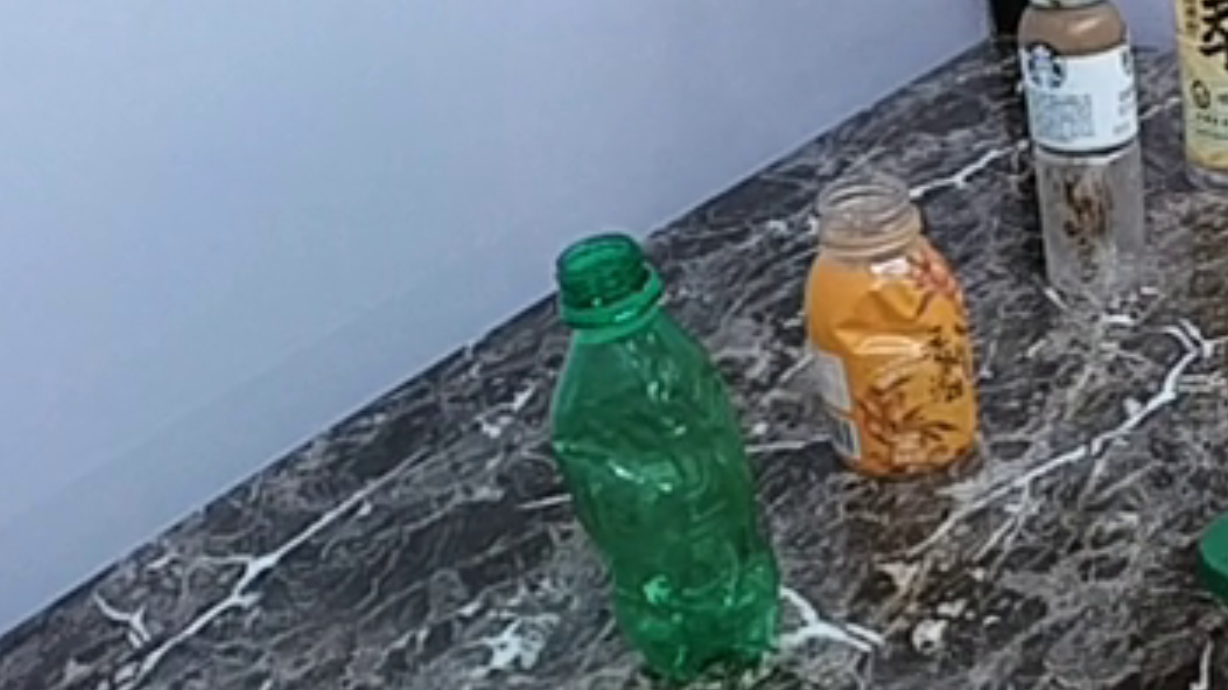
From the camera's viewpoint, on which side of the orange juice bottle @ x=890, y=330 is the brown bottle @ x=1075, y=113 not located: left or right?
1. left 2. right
1

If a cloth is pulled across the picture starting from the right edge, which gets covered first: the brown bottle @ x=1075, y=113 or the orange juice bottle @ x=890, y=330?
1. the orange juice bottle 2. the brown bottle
2

